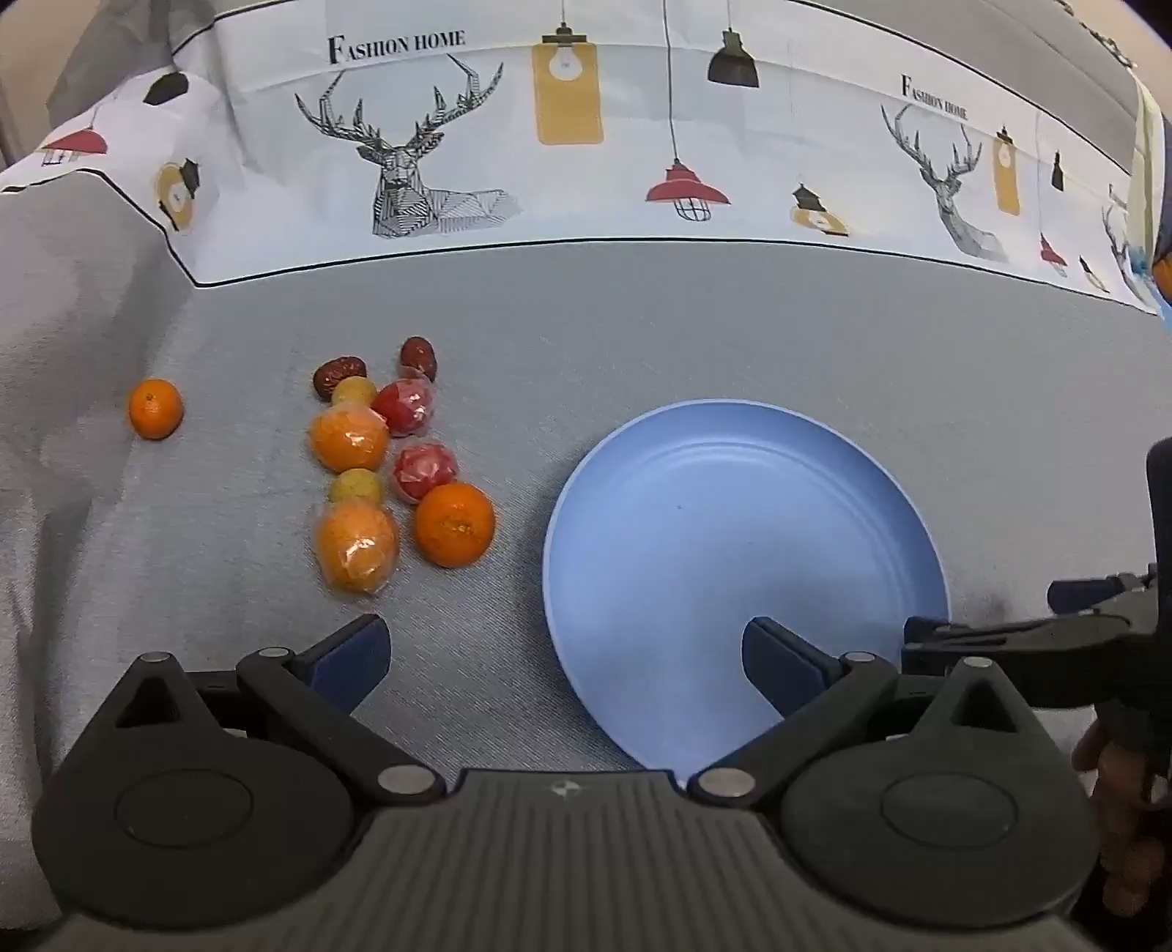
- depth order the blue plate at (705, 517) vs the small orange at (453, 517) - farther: The blue plate.
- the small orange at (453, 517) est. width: 4 cm.
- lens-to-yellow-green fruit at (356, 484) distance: 24 cm.
